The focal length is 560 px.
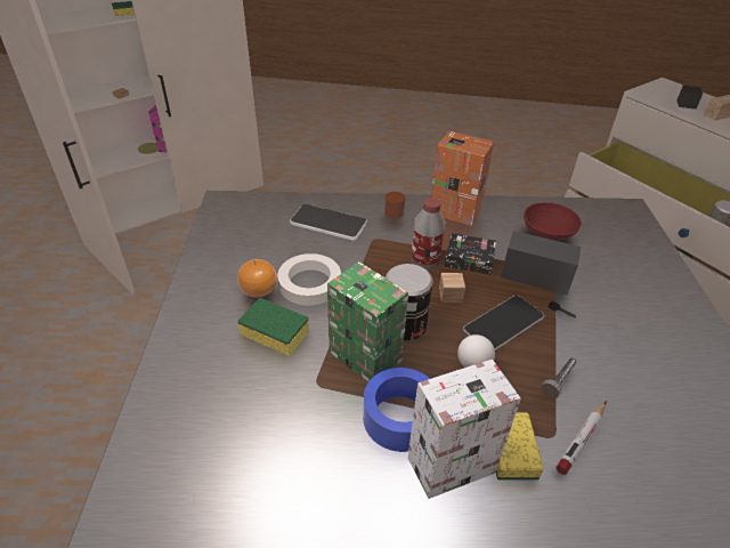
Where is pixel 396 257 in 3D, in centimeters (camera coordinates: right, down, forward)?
(6.1, -3.2, 108.2)

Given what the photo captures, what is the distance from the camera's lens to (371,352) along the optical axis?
0.80 m

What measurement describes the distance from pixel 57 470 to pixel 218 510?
3.570 ft

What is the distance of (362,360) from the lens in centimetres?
83.4

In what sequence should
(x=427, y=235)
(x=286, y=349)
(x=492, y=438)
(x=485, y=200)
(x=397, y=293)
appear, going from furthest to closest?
1. (x=485, y=200)
2. (x=427, y=235)
3. (x=286, y=349)
4. (x=397, y=293)
5. (x=492, y=438)

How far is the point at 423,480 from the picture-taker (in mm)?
716

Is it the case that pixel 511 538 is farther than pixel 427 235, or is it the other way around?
pixel 427 235

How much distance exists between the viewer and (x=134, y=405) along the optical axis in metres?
0.81

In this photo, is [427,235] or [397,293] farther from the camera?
[427,235]

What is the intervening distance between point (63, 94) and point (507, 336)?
138.5 cm

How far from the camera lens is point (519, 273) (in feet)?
3.35

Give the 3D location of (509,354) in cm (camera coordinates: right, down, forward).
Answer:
(23.3, 13.0, 90.4)

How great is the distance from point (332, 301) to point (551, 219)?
23.34 inches

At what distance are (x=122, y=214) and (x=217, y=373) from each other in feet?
5.94

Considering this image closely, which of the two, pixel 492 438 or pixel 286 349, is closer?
pixel 492 438

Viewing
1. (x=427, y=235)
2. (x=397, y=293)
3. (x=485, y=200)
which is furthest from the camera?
(x=485, y=200)

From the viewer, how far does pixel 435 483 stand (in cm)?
69.5

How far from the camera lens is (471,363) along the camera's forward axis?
84.4 centimetres

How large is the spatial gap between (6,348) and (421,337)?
1587 millimetres

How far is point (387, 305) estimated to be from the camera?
30.12 inches

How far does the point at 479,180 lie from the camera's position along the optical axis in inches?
42.95

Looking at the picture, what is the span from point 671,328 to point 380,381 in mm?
531

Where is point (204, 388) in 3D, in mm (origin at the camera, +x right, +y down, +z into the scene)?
(-241, 172, 840)
